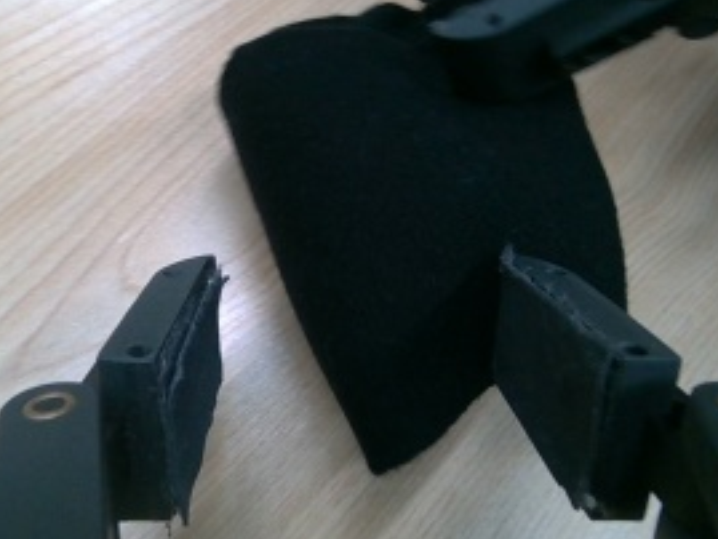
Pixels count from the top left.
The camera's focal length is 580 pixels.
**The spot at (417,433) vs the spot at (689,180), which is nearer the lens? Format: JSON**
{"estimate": "spot at (417,433)"}

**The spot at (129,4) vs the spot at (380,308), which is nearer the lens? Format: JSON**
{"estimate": "spot at (380,308)"}

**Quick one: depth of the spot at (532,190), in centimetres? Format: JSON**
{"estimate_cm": 11.0}

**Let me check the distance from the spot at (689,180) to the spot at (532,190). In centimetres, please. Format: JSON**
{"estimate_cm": 9.4}

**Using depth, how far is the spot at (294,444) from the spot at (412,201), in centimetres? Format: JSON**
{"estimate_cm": 5.5}

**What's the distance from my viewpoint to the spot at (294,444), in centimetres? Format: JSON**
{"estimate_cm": 11.9}

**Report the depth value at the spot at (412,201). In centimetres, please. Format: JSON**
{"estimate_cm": 11.5}

